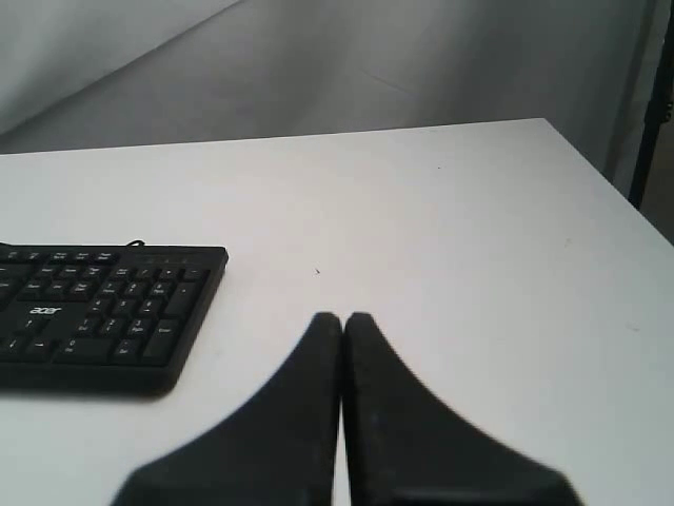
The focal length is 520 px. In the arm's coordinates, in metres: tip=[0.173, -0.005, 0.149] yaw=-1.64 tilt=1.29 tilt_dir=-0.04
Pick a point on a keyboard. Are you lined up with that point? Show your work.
Keyboard: at (99, 318)
Going straight down, the gripper lands: below the image
Error right in the image ≈ -0.169 m
Error up in the image ≈ 0.174 m
Image right, in the arm's axes = (cos(yaw), sin(yaw)) = (cos(-1.64), sin(-1.64)) = (-0.069, -0.998)
Image up, in the arm's axes = (-sin(yaw), cos(yaw)) = (0.998, -0.069)
Move = error right * image right + error up * image up = -0.169 * (-0.069, -0.998) + 0.174 * (0.998, -0.069) = (0.185, 0.157) m
Goal = tip + move = (0.173, -0.005) + (0.185, 0.157) = (0.358, 0.152) m
Distance to move = sqrt(0.185^2 + 0.157^2) = 0.243 m
Lined up (within 0.02 m)? 0.243 >= 0.02, so no
